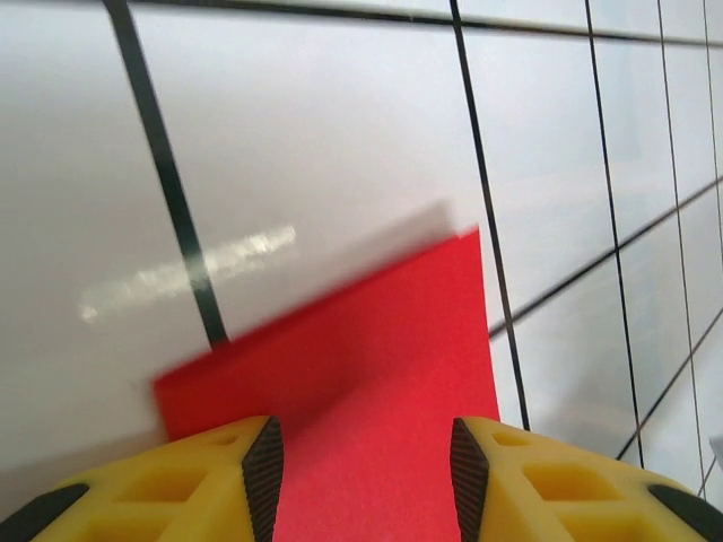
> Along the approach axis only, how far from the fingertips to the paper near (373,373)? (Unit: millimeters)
25
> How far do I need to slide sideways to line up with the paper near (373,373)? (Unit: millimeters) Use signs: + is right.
2
